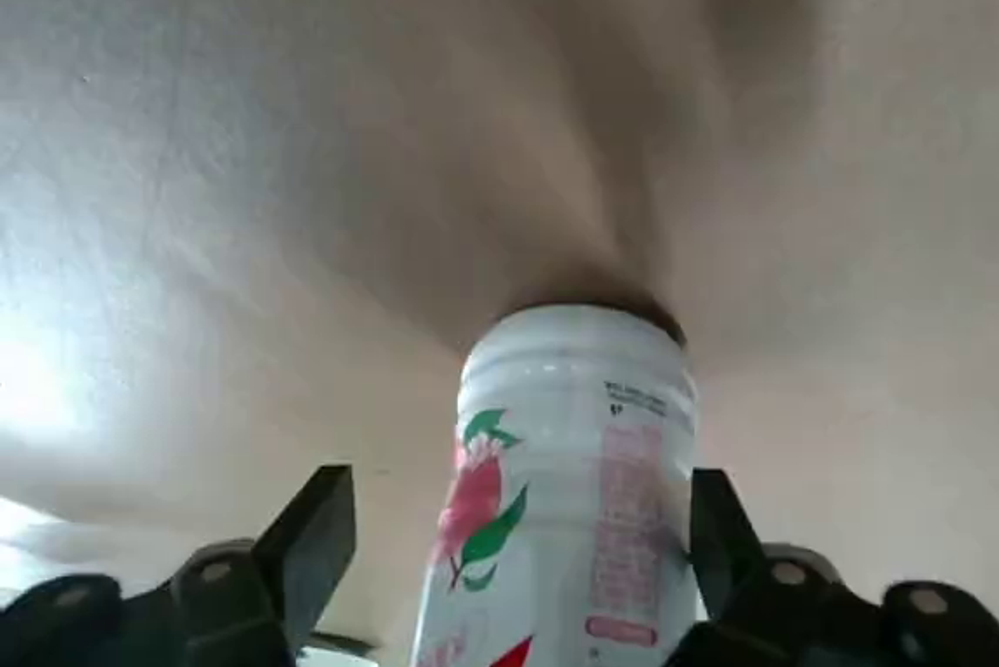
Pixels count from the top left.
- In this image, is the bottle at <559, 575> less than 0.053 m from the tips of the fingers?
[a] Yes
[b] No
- [a]
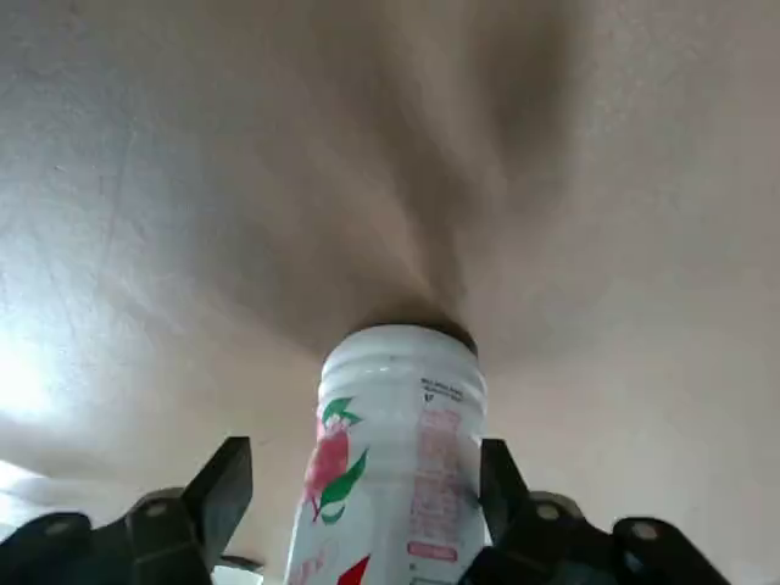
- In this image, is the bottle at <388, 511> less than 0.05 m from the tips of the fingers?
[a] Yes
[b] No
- [a]
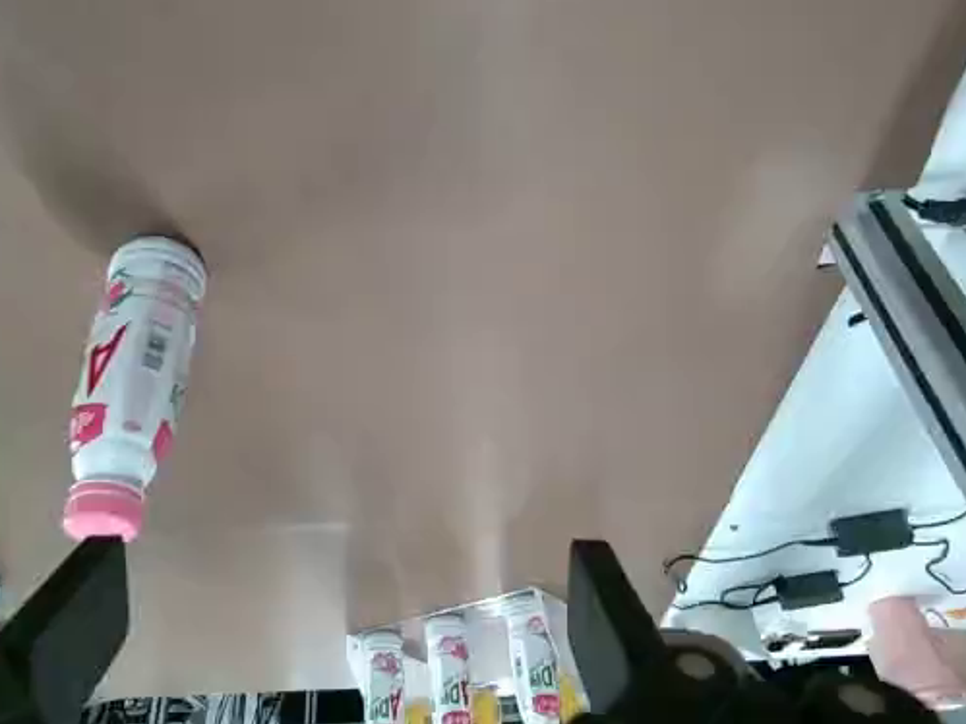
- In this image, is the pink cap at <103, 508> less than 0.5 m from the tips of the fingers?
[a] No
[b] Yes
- [b]
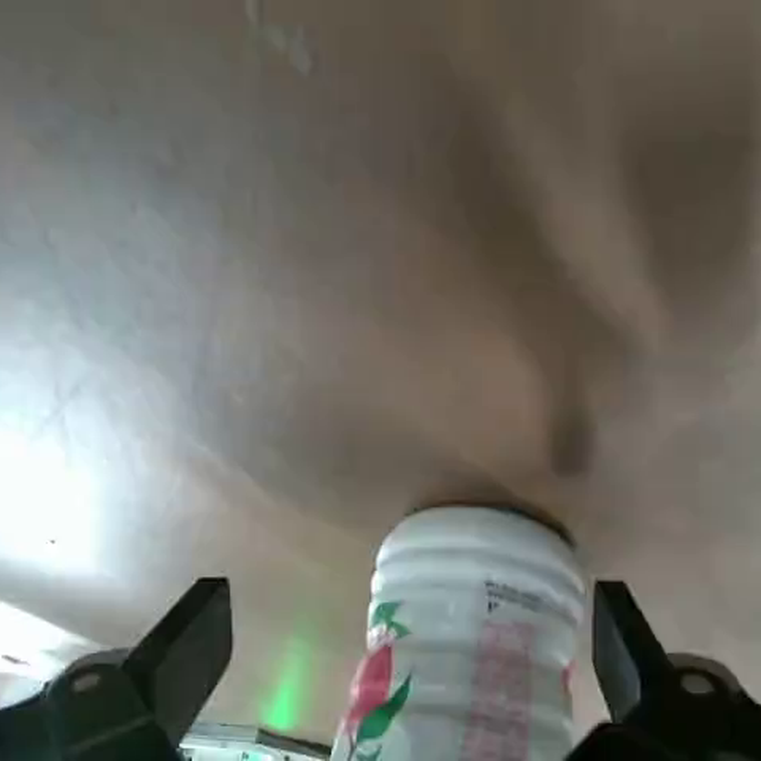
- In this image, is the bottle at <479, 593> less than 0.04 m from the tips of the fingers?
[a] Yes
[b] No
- [a]
